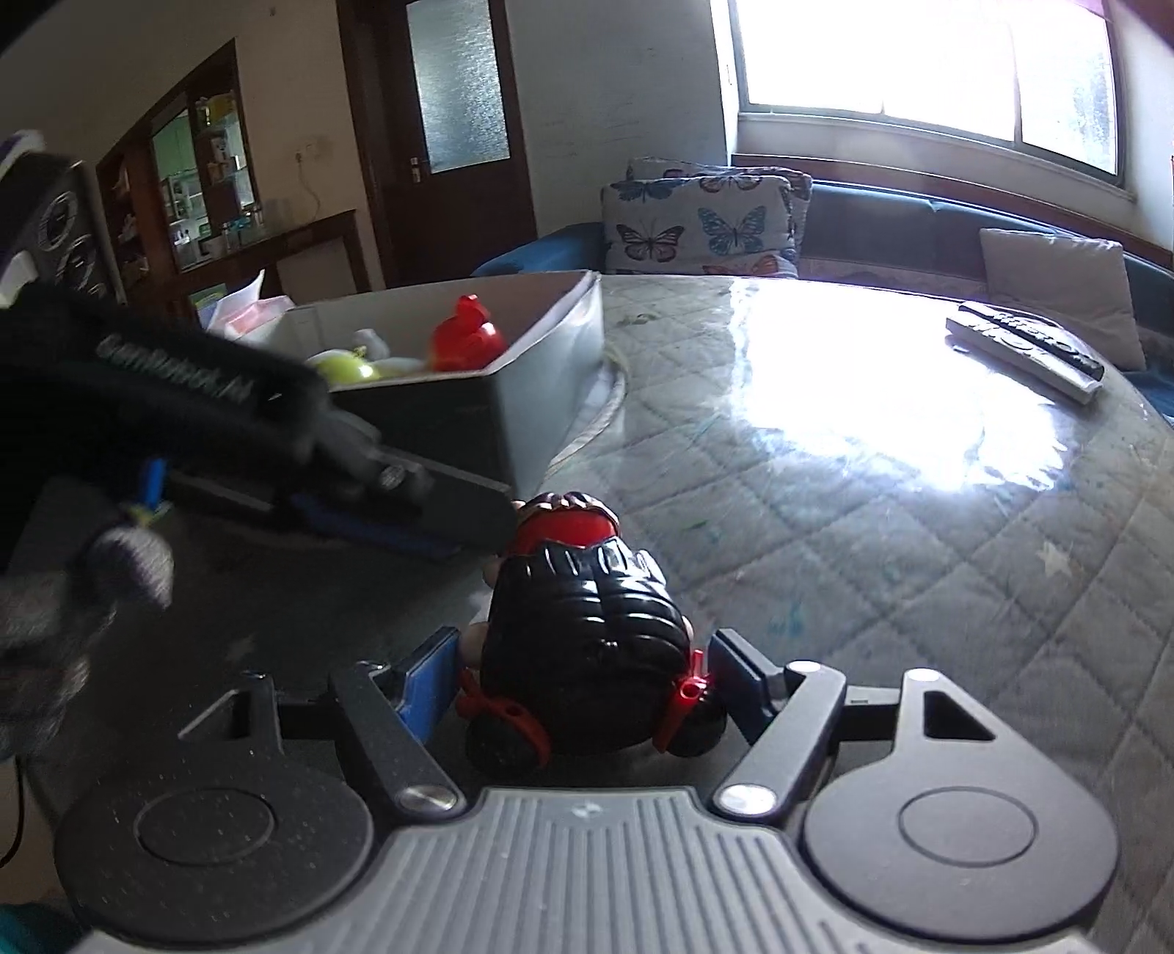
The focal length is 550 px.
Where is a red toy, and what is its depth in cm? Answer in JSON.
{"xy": [467, 343], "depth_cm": 29.7}
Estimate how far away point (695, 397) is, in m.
0.37
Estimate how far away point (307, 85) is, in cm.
176.9
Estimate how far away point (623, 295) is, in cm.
58.6
